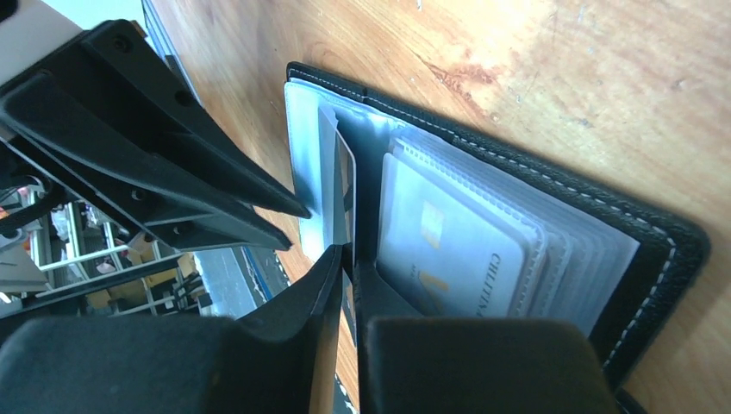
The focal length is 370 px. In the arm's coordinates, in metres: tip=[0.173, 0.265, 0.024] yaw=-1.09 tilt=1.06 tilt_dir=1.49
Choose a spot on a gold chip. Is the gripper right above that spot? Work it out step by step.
Gold chip: at (432, 222)
Going straight down, the gripper lands at: (373, 245)
Gap right in the image ≈ 0.048 m
Gap up in the image ≈ 0.034 m
Image right, in the arm's axes = (cos(yaw), sin(yaw)) = (cos(-1.09), sin(-1.09)) = (0.462, -0.887)
Image up, in the arm's axes = (-sin(yaw), cos(yaw)) = (0.887, 0.462)
Move = gap right × image right + gap up × image up = 0.048 × (0.462, -0.887) + 0.034 × (0.887, 0.462) = (0.052, -0.027) m
New position = tip + move = (0.173, 0.265) + (0.052, -0.027) = (0.225, 0.238) m
Length of the move = √(0.052² + (-0.027)²) = 0.059 m
Lined up (within 0.02 m)? 0.059 ≥ 0.02, so no
